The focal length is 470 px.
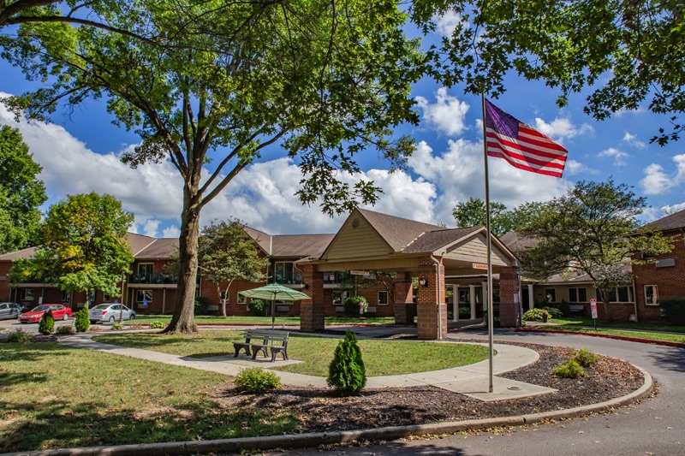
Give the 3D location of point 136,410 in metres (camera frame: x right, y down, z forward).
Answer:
(-3.24, 2.87, 7.34)

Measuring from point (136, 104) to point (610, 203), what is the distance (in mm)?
24782

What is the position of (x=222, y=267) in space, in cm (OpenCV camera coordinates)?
(-1050, 344, 4072)

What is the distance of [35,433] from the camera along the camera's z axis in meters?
6.04

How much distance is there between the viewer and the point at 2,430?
19.9ft

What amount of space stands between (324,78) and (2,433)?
7.96 m

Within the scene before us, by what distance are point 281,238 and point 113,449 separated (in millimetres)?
45188

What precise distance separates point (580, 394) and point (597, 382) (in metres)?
1.33

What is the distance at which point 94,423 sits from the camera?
21.7ft

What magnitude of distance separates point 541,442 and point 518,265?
67.3 feet

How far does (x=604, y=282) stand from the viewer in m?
26.0

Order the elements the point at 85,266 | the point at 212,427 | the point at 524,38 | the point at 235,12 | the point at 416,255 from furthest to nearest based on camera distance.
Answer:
the point at 85,266 → the point at 416,255 → the point at 235,12 → the point at 524,38 → the point at 212,427

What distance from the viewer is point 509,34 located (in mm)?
7875

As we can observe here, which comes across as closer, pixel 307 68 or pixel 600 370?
pixel 307 68

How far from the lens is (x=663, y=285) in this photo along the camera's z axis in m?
29.0

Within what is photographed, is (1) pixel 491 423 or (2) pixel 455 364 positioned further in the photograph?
(2) pixel 455 364

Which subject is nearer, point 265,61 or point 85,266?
point 265,61

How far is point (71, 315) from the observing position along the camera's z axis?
43.1m

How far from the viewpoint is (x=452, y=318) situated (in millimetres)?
35219

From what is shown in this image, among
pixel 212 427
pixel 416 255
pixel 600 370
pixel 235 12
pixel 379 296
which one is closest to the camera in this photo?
pixel 212 427

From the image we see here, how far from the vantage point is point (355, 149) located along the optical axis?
8102 millimetres

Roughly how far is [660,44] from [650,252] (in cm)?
2313

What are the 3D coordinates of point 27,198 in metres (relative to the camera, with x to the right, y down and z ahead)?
(-30.28, -2.80, 44.88)
